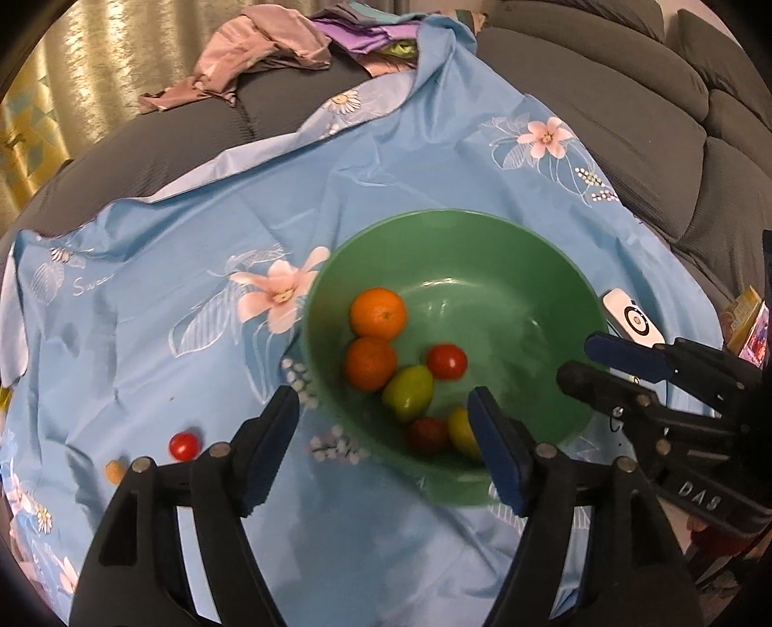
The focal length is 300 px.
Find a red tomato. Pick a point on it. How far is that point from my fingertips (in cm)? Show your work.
Where the fingertips would meet: at (386, 392), depth: about 13.1 cm
Red tomato: at (446, 360), depth: about 21.4 cm
Ahead = object depth - fingertip depth = 21.4 - 13.1 = 8.3 cm
Right of the fingertips: about 4.4 cm
Down from the fingertips: about -0.1 cm
Straight-line distance = sqrt(ahead^2 + right^2 + down^2) = sqrt(8.3^2 + 4.4^2 + (-0.1)^2) = 9.4 cm
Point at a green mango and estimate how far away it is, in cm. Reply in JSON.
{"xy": [408, 392], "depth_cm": 19.5}
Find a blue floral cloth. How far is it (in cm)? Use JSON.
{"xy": [145, 325], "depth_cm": 25.1}
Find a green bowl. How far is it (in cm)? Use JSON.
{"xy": [481, 284], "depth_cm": 26.6}
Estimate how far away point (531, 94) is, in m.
0.455
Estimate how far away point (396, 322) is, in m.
0.231
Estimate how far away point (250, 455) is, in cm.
7.0
